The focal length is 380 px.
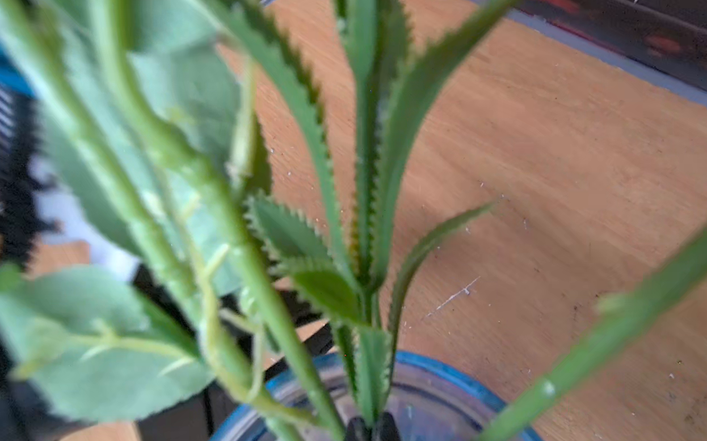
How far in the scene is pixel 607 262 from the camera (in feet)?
1.02

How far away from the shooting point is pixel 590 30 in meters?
0.42

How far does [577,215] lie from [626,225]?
0.126 feet

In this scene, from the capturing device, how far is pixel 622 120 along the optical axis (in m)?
0.37

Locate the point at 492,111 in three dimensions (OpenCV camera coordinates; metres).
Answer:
(0.147, -0.107, 0.400)

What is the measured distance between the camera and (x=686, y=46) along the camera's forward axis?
0.37 metres

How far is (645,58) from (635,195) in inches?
6.59

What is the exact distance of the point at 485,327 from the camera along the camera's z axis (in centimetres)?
30.5

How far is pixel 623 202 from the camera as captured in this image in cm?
33.3

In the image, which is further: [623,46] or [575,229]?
[623,46]

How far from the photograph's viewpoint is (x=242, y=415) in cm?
10.4

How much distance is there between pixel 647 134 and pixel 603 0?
145mm

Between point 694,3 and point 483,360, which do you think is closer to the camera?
point 483,360

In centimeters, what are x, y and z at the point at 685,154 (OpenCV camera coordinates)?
(30.3, -5.7, 34.4)

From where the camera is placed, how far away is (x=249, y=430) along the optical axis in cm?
10.4

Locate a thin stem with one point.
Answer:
[367, 293]

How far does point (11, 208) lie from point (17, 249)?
1.4 centimetres
